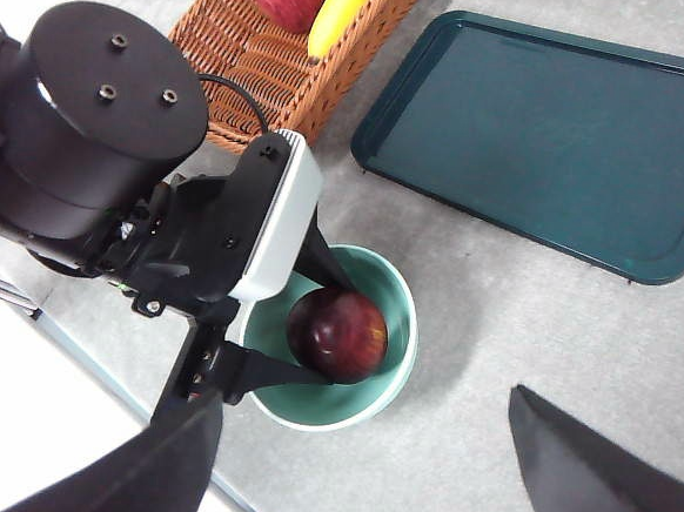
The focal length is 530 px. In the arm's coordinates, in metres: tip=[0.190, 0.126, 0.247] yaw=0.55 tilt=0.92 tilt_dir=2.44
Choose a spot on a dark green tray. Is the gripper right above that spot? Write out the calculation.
Dark green tray: at (568, 137)
Spot straight below the gripper: (510, 495)
Offset right in the image ≈ 0.070 m
Offset up in the image ≈ 0.233 m
Image right, in the arm's axes = (cos(yaw), sin(yaw)) = (cos(0.55), sin(0.55)) = (0.853, 0.523)
Image up, in the arm's axes = (-sin(yaw), cos(yaw)) = (-0.523, 0.853)
Move = offset right × image right + offset up × image up = 0.070 × (0.853, 0.523) + 0.233 × (-0.523, 0.853) = (-0.062, 0.235) m
Goal = tip + move = (0.190, 0.126) + (-0.062, 0.235) = (0.128, 0.361) m
Distance to move = √((-0.062)² + 0.235²) = 0.243 m
Lined up (within 0.02 m)? 0.243 ≥ 0.02, so no
